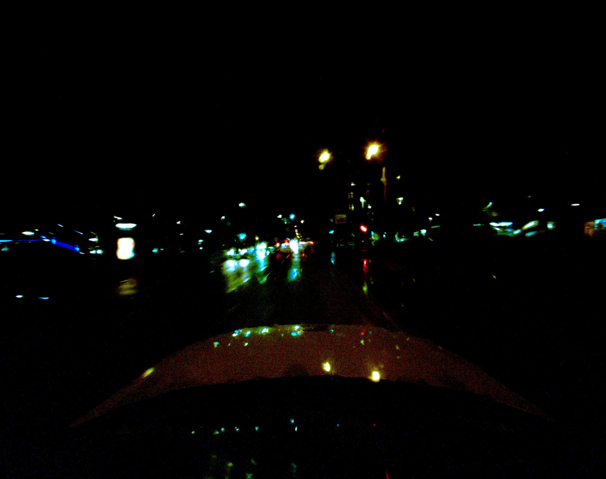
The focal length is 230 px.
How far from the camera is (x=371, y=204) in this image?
63581 millimetres

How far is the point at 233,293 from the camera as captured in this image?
6.51m

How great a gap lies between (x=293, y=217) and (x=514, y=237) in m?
34.0

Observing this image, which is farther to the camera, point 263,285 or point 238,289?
point 263,285

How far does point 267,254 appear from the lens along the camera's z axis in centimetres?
2744

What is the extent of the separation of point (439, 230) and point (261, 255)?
2411 inches

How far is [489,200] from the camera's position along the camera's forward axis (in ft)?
184

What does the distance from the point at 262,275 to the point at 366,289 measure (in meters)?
4.83

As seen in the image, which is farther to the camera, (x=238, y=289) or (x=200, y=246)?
(x=200, y=246)

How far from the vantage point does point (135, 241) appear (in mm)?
19496

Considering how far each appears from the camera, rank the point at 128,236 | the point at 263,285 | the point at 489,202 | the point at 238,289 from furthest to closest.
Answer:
the point at 489,202 > the point at 128,236 > the point at 263,285 > the point at 238,289

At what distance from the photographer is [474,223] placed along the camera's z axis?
5718 centimetres

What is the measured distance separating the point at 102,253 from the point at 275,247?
30824 millimetres

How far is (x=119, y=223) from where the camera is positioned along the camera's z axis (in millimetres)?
21797

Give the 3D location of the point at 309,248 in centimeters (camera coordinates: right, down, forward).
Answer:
(43, 171, 3901)

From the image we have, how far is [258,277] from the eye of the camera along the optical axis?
9.17 metres

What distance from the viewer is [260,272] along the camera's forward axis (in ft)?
34.8

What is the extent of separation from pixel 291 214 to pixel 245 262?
16.6 metres

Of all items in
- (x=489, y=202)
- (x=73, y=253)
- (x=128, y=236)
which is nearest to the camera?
(x=128, y=236)

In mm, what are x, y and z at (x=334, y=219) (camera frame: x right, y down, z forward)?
(3604, -2432, 29443)

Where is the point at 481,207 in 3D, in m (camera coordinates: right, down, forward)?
(40.58, -6.96, 52.92)

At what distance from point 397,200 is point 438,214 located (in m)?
11.2
